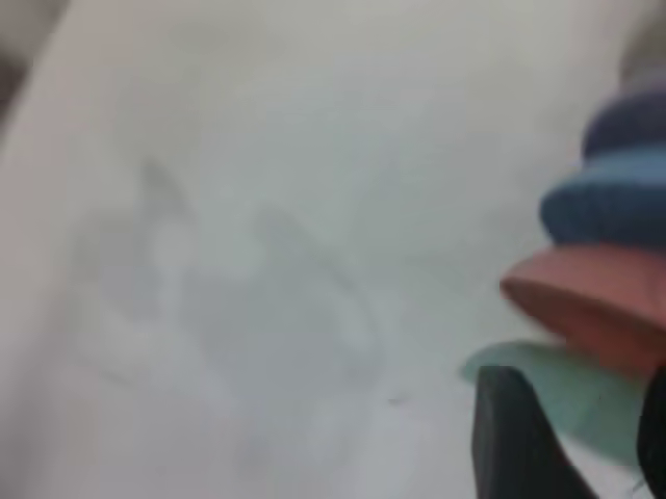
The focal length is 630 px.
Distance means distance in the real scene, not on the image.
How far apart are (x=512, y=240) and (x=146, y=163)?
1.324ft

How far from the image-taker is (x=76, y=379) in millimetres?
616

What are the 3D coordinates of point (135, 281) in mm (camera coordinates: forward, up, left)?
(610, -25, 184)

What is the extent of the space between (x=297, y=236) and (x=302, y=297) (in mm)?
54

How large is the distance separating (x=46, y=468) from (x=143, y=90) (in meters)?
0.403

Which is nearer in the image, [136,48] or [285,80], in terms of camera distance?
[285,80]

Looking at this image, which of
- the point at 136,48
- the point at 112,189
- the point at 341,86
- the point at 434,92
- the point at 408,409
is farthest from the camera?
the point at 136,48

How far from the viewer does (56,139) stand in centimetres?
76.9

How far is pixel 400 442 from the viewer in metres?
0.412

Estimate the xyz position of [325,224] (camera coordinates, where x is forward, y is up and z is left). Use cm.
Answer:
(50.3, 2.5, 0.2)

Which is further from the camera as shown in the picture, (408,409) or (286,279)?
(286,279)

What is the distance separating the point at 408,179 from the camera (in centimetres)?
47.4

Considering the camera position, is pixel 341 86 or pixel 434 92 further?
pixel 341 86

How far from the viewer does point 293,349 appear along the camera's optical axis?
0.482 metres

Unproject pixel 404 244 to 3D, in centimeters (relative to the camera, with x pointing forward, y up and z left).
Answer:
(45.7, 0.7, -5.5)

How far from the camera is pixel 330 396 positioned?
1.482 feet

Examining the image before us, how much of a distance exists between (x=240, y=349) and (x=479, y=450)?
40.5 cm

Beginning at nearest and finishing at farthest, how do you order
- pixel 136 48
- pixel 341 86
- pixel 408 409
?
pixel 408 409 → pixel 341 86 → pixel 136 48

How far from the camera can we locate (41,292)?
69.2 cm

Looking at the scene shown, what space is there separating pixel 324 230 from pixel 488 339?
0.163 metres

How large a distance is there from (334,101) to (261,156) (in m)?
0.083

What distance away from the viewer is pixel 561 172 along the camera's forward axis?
0.411 meters

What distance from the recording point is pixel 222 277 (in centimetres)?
54.8
